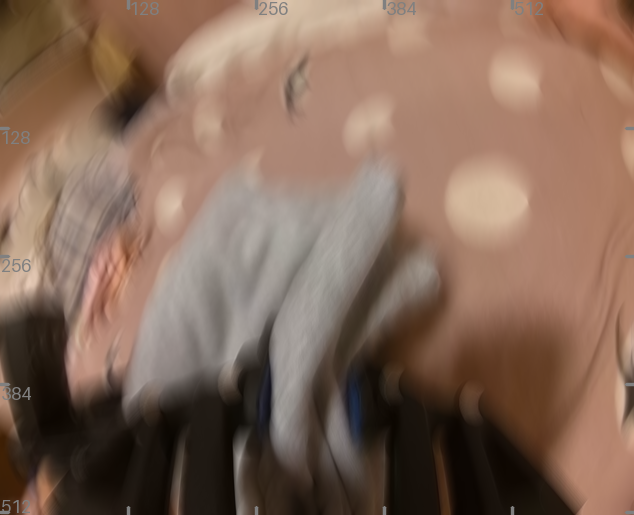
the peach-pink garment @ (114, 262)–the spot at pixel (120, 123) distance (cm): 100
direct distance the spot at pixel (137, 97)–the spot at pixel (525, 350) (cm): 167
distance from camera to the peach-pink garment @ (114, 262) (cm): 40
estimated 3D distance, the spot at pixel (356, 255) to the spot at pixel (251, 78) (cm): 48
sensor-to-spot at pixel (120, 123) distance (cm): 90
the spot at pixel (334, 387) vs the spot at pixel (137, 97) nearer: spot at pixel (334, 387)
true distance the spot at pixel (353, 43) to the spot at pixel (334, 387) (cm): 46
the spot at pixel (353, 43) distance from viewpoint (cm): 32
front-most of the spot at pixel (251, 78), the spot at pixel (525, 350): spot at pixel (525, 350)
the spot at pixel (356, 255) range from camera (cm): 9
